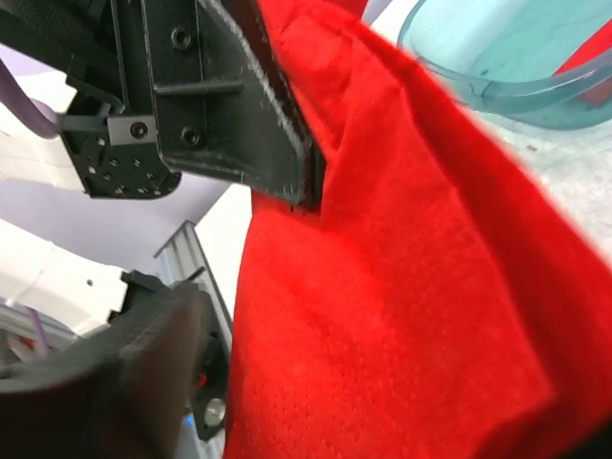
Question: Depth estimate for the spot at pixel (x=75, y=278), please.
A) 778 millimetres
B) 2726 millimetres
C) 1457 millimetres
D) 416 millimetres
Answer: D)

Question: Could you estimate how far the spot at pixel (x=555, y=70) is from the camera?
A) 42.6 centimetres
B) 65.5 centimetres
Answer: A)

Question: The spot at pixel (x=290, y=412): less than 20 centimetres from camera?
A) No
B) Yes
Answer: B)

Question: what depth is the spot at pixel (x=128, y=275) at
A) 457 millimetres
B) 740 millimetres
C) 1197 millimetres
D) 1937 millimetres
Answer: A)

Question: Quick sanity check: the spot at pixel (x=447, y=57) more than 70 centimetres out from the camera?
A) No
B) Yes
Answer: A)

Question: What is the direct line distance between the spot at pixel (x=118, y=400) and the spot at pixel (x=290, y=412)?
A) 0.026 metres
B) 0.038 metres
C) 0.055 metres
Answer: B)

